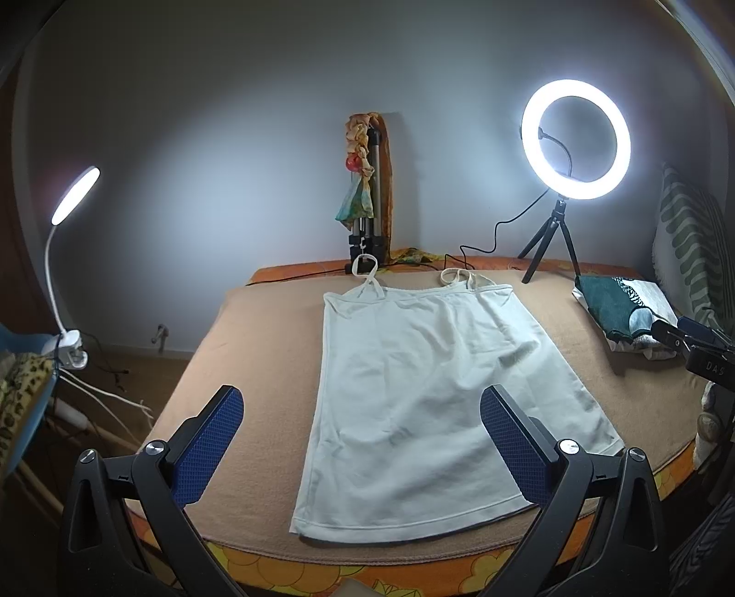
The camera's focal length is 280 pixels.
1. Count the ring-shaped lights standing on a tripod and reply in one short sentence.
There is one ring-shaped light on a tripod.
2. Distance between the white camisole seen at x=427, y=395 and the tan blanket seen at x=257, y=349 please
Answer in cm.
They're about 25.6cm apart.
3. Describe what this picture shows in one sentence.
A white strappy top lies spread out on a tan cloth between two black gripper jaws with blue pads, with lit lamps on either side and a pale wall behind.
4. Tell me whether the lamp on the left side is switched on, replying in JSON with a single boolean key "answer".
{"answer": true}
